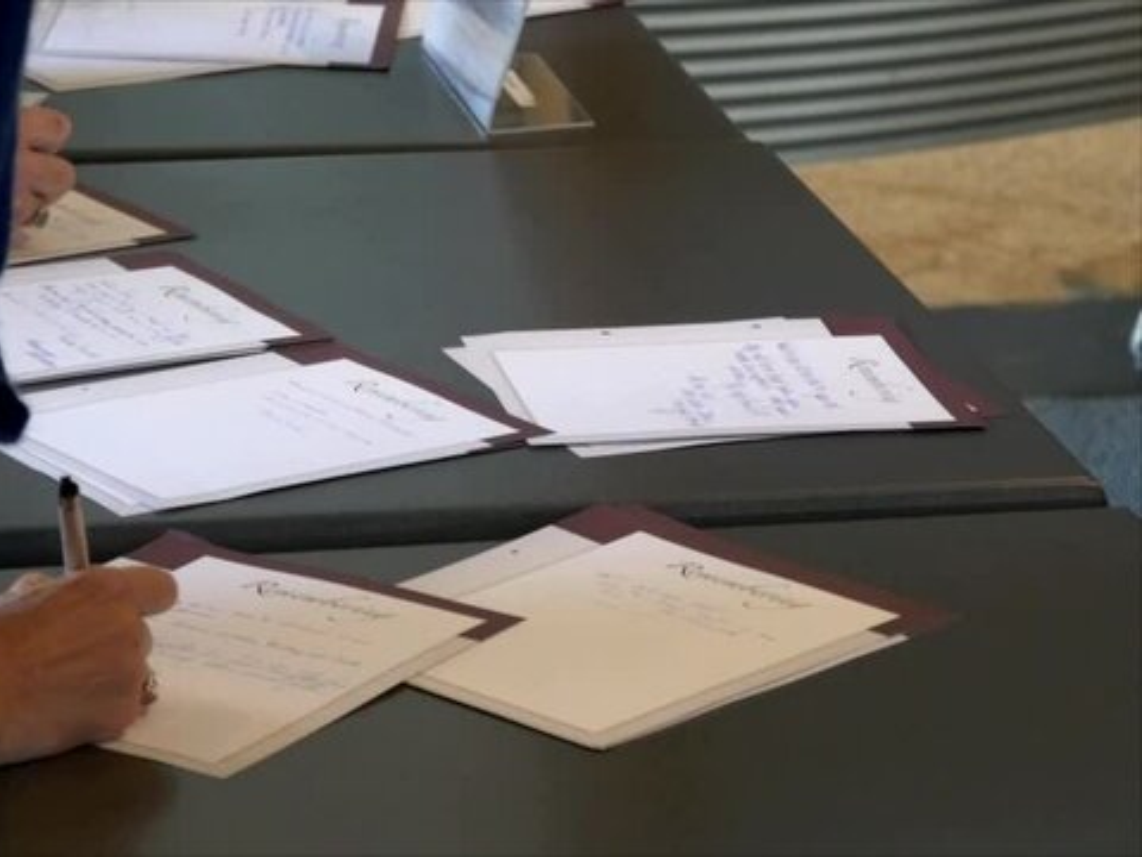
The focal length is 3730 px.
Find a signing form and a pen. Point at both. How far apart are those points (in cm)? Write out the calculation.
Signing form: pixel (277, 653), depth ≈ 188.5 cm
Pen: pixel (82, 553), depth ≈ 188.8 cm
Difference across the image ≈ 11.1 cm
Depth difference = 188.8 − 188.5 = 0.3 cm
Total distance = √(difference across the image² + depth difference²) = √(11.1² + 0.3²) = 11.1 cm
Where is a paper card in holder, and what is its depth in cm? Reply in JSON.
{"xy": [650, 627], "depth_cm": 192.2}
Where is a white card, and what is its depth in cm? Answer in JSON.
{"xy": [260, 432], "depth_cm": 215.2}
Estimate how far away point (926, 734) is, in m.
1.820
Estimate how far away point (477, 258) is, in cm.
246.6
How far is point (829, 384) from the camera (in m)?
2.237
